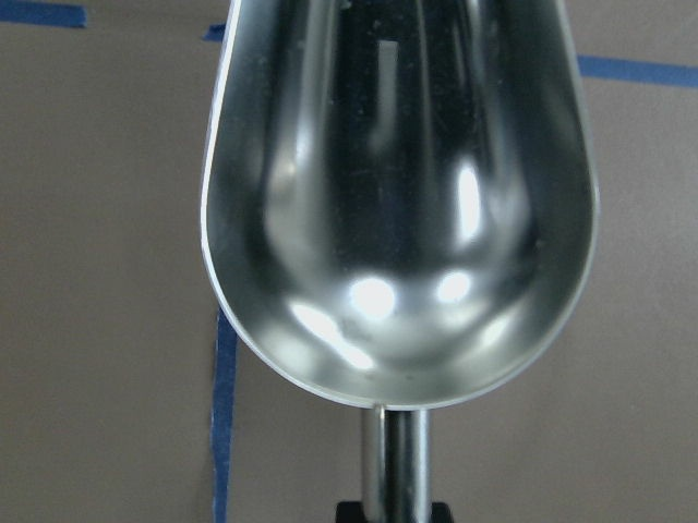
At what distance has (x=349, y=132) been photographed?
16.1cm

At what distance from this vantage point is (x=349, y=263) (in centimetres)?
15.9

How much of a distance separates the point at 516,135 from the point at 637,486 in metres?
0.212

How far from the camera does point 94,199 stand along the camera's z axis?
230mm

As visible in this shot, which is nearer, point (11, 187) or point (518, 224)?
point (518, 224)

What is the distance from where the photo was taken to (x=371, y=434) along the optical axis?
0.132 m

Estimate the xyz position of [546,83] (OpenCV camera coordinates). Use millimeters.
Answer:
(64, -58, 165)

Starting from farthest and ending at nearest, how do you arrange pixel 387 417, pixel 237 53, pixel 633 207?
pixel 633 207
pixel 237 53
pixel 387 417

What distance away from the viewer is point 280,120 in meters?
0.159

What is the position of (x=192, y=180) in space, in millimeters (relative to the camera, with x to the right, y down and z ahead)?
(-73, -37, 233)

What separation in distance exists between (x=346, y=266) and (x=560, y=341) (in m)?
0.149

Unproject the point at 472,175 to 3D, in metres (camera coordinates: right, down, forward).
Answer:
(0.039, -0.027, 0.161)

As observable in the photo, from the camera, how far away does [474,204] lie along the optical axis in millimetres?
161

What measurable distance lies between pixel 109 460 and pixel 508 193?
217 millimetres

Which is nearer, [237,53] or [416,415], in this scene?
[416,415]

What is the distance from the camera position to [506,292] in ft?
0.518

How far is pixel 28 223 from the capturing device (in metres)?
0.229

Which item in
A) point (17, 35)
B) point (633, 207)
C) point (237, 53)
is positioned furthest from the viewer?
point (633, 207)

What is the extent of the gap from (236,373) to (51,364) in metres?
0.085

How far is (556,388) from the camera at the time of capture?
0.256m

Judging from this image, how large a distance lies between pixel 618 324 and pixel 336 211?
0.177 meters

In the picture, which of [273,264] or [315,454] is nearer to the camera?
[273,264]
